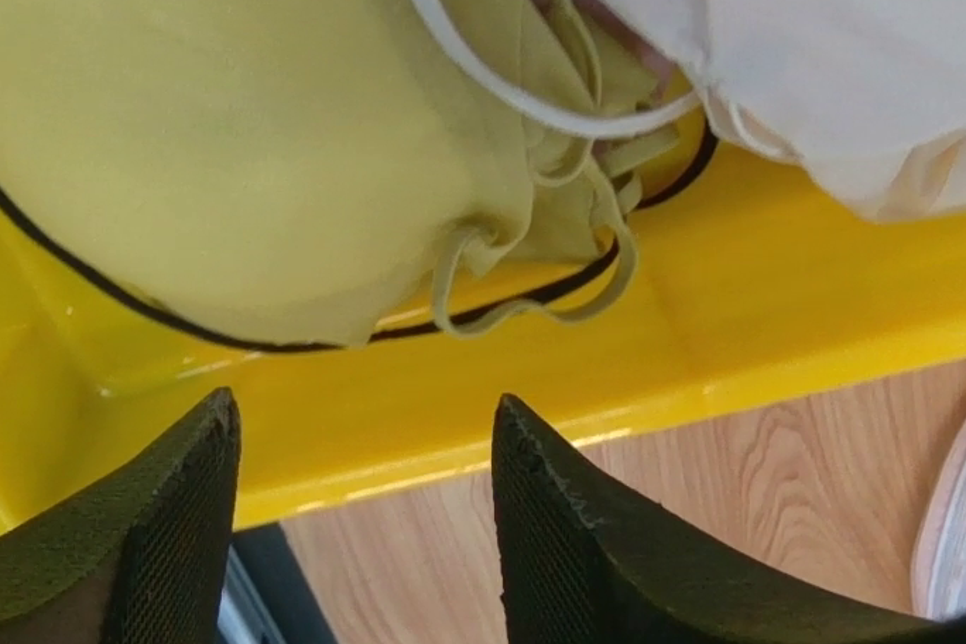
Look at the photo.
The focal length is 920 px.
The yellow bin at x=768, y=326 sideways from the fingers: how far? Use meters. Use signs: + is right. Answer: 0.095
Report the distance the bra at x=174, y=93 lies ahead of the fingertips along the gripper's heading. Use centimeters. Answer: 6.5
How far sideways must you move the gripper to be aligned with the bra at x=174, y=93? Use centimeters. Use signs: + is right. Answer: -3.8
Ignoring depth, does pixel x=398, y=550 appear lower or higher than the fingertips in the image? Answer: lower
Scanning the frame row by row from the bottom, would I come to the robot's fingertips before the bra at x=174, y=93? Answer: yes
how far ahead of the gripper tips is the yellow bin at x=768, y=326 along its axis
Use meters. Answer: 0.053
